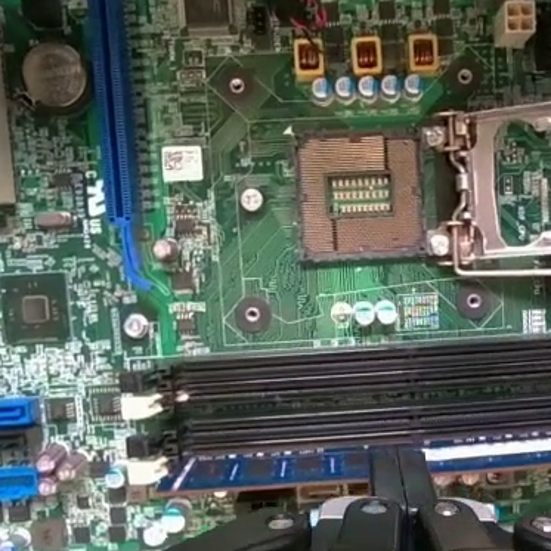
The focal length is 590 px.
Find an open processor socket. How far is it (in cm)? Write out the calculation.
Pixel: (347, 192)
Endpoints: (357, 135), (363, 259)
Size in pixels = sqrt((363 - 357)^2 + (259 - 135)^2) = 124 px
Physical size ≈ 4.1 cm
Distance = focal length * physical size / size in pixels = 590 * 4.1 / 124 = 19.5 cm
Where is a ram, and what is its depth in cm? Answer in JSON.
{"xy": [282, 467], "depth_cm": 18.2}
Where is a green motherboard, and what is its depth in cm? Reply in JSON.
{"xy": [238, 263], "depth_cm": 19.5}
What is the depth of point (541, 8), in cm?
19.3
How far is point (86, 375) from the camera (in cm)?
19.7
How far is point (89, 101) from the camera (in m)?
0.188
